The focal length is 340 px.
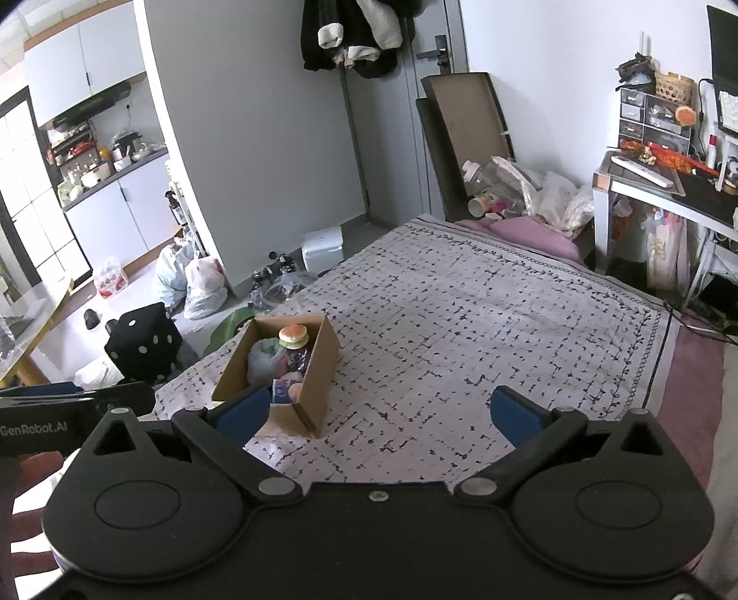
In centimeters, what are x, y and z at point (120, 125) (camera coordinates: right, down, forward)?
(-209.5, -145.5, 191.1)

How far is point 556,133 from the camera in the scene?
95.1cm

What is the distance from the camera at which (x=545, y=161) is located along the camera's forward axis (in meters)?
1.042

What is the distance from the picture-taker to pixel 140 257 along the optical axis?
2151 mm

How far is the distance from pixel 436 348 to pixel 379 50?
3.972 ft

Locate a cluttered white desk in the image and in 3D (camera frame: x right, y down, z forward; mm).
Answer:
(646,189), at (521, -224, 492)

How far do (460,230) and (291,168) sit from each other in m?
1.057

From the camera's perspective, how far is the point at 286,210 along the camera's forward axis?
1643 mm

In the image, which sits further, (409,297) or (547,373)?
(409,297)

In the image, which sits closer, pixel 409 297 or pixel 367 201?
pixel 409 297

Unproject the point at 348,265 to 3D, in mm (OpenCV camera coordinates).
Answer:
(-75, -96, 837)

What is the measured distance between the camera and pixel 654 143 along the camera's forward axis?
1.990 ft

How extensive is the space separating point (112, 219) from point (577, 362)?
2756 millimetres

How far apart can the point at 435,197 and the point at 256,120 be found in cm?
91.4

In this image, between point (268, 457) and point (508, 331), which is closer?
point (268, 457)

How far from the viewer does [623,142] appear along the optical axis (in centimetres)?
66.2

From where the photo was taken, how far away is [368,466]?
0.430 metres

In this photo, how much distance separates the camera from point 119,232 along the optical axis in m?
1.969
